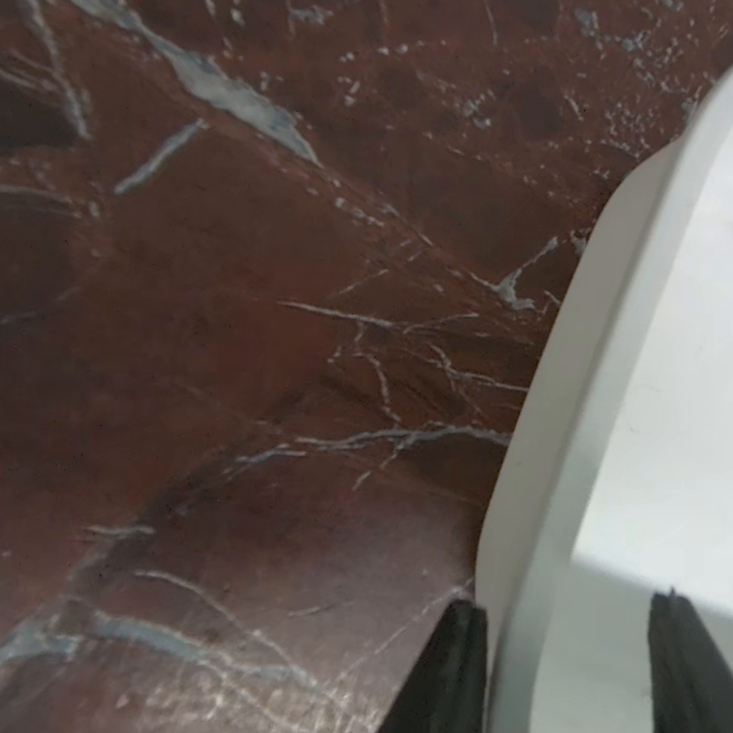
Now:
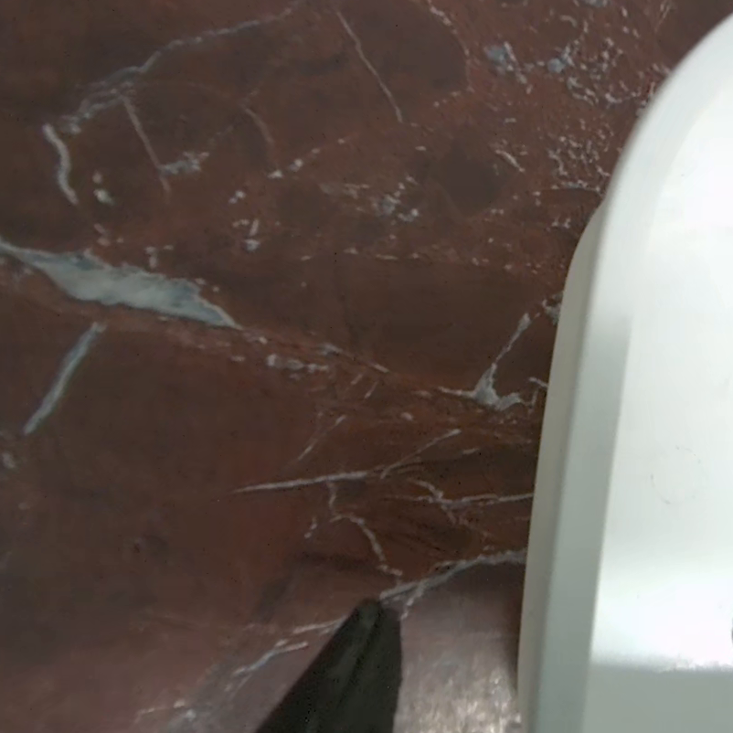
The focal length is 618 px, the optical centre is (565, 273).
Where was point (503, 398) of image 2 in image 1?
[519, 300]
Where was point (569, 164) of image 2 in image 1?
[619, 128]
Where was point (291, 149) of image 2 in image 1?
[401, 34]
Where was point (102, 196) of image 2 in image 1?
[236, 16]
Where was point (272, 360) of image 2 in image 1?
[340, 203]
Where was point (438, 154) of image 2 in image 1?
[518, 81]
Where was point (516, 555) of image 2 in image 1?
[498, 436]
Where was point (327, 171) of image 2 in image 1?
[426, 63]
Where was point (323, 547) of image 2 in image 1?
[339, 375]
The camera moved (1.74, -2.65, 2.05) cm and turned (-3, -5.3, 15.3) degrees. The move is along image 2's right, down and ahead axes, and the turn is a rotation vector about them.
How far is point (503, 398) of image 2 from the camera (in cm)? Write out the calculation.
Same point in image 1: (519, 300)
Lens distortion: small
Corrected for the turn = (519, 300) rotated by (3, 5.3, -15.3) degrees = (580, 272)
Parallax in y = 272 - 398 = -126 px
Pixels from centre = 272 - 273 = -1 px
Depth = (focal length * move down - pixels from centre * move ahead) / parallax = (618 * (-2.65) - (-1) * 2.05) / (-126) = (-1637.7 - (-2.05)) / (-126) = -1635.65 / (-126) = 13.0 cm
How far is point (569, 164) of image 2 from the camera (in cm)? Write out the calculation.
Same point in image 1: (619, 128)
Lens distortion: small, but non-square pixels can throw off triangulation
Depth ≈ 14.3 cm
